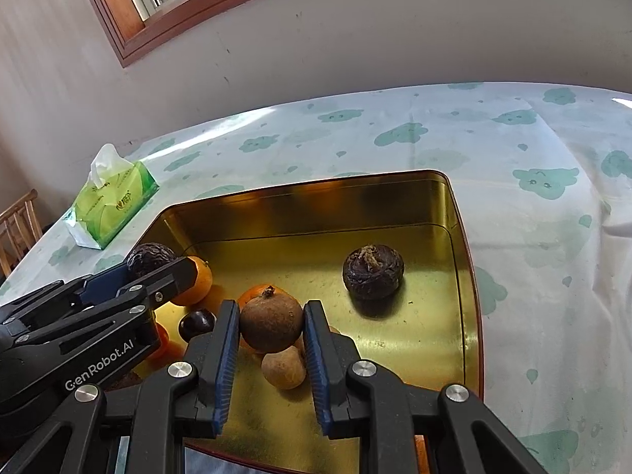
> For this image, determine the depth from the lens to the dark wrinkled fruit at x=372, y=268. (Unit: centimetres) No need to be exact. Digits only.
17
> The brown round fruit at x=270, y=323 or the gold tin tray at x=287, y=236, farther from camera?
gold tin tray
